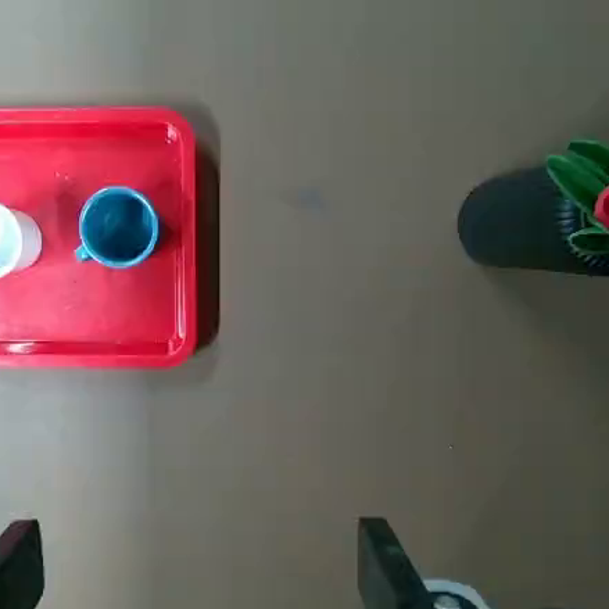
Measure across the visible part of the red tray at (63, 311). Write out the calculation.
True size ≈ 26.2 cm
Edges: (33, 108), (33, 365)
Apparent size = 365 - 108 = 257 px
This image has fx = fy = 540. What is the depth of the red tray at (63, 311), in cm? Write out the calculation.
Distance = focal length * true size / apparent size = 540 * 26.2 / 257 = 55.1 cm
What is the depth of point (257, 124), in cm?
55.8
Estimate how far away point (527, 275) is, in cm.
57.7
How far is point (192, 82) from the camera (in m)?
0.55
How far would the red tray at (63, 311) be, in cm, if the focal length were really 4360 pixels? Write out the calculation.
Distance = focal length * true size / apparent size = 4360 * 26.2 / 257 = 444.5 cm
